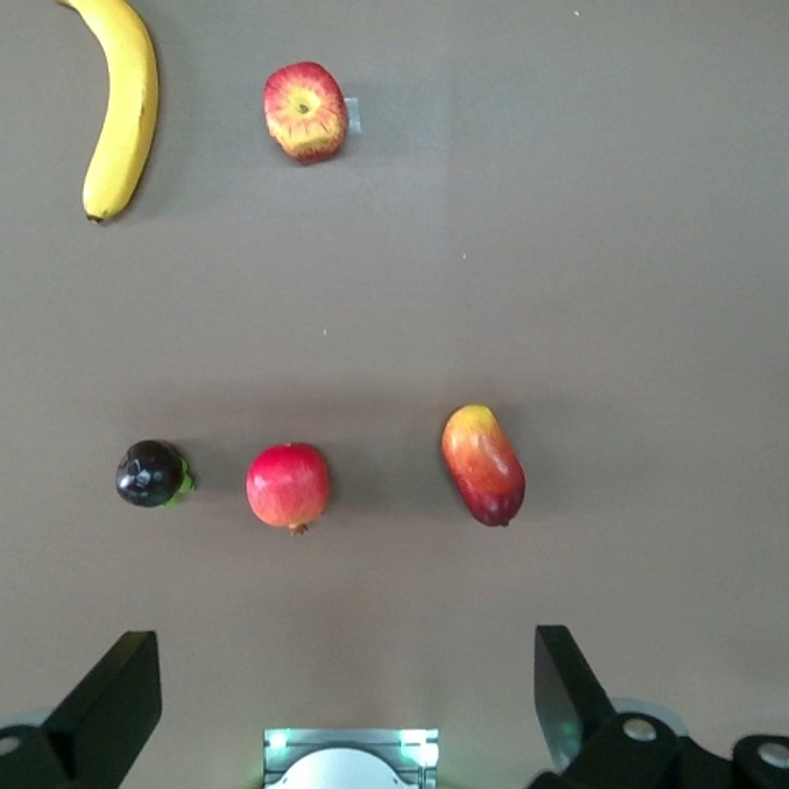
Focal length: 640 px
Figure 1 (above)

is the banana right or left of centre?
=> left
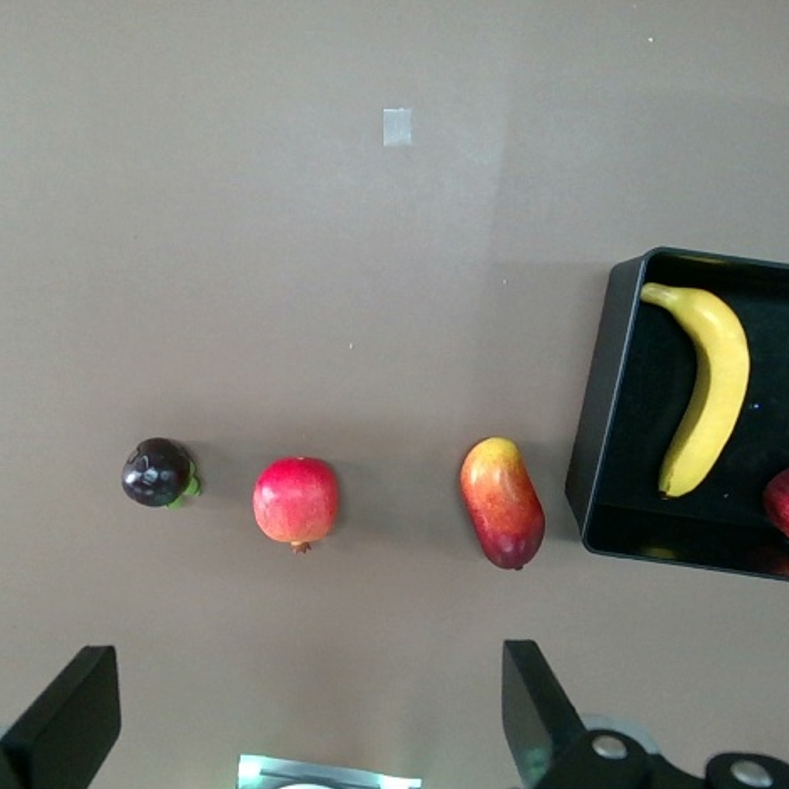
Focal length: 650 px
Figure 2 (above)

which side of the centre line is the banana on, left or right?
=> right
